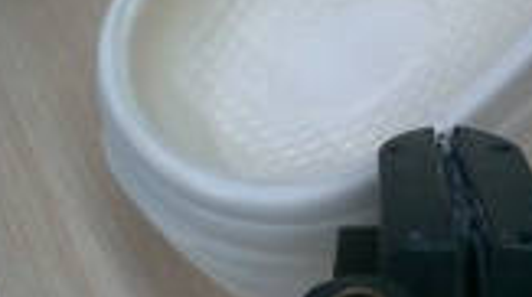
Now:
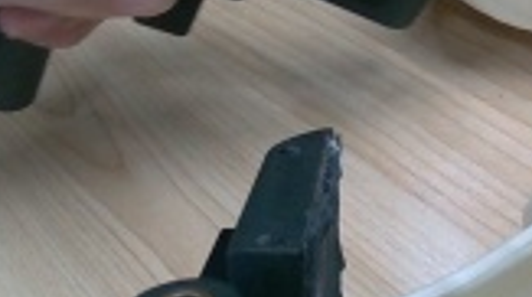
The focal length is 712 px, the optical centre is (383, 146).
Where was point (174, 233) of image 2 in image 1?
hidden
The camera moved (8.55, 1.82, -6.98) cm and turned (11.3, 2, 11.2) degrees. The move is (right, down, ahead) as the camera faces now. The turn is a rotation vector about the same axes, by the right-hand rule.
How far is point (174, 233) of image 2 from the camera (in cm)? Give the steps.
In image 1: hidden, so can't triangulate
Depth ~ 22.3 cm
